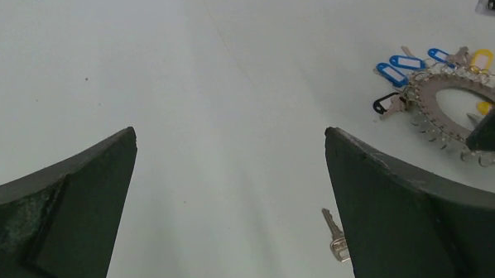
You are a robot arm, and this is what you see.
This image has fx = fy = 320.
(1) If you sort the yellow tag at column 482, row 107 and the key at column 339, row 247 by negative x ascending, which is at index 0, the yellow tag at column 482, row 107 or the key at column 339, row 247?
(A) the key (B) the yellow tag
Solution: (B) the yellow tag
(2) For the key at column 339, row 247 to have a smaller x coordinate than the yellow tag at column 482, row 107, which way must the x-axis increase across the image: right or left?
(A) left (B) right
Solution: (B) right
